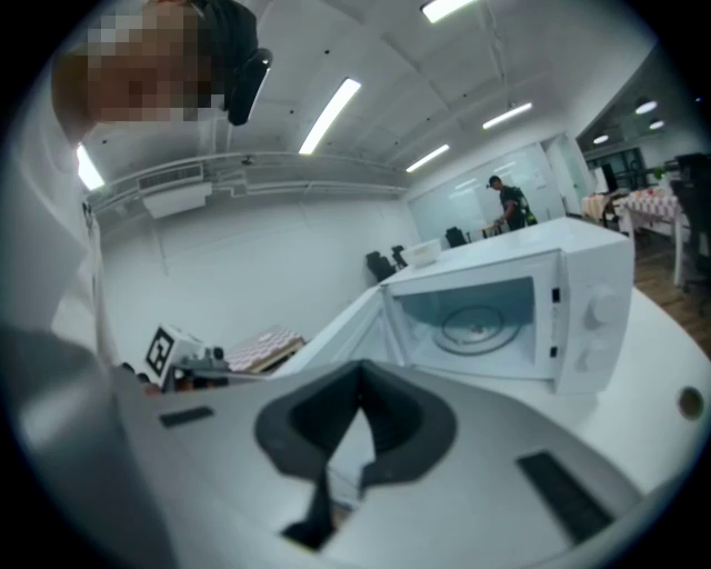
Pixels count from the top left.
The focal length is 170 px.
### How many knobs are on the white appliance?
Two knobs

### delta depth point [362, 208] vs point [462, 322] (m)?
3.94 meters behind.

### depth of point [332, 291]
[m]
Approximately 3.41 meters.

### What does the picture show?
A gripper faces an open, empty white microwave on a white table in a bright room, with a person standing in the background and another person's blurred face at the upper left.

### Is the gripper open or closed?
Mostly closed

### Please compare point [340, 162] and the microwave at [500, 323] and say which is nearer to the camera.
The microwave at [500, 323] is nearer.

